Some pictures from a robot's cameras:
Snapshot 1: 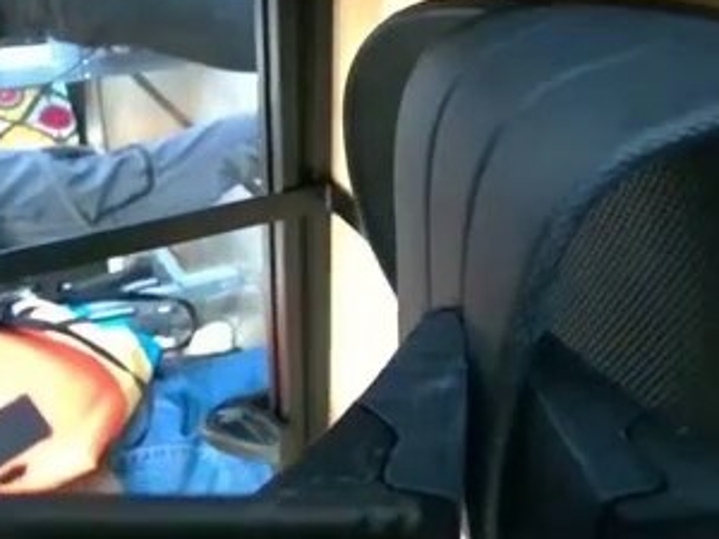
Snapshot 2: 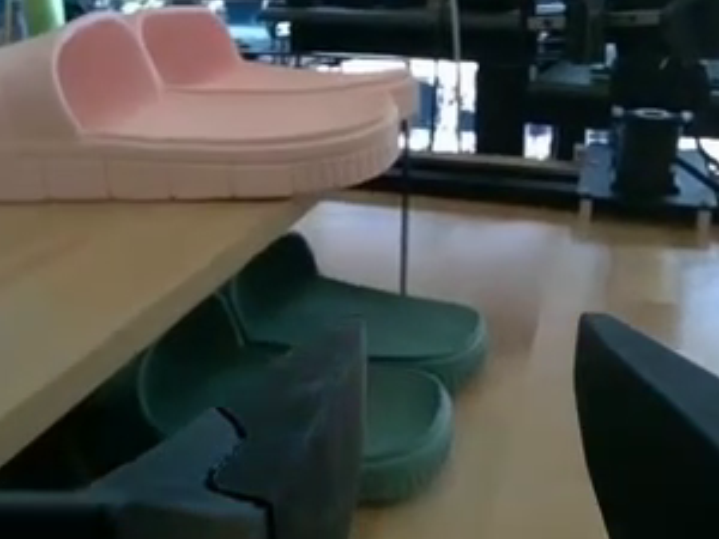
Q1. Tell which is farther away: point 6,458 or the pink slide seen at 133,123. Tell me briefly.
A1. The pink slide seen at 133,123 is the farther one.

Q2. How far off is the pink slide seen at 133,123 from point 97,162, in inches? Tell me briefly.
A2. I get 1.1 inches.

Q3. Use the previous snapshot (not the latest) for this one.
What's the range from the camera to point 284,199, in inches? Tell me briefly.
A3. The depth is 11.3 inches.

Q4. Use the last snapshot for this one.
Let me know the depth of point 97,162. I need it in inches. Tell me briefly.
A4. The depth is 11.7 inches.

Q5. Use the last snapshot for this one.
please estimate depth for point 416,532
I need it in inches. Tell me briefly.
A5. About 13.2 inches.

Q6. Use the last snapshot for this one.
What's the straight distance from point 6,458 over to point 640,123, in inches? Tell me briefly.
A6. The distance is about 25.1 inches.

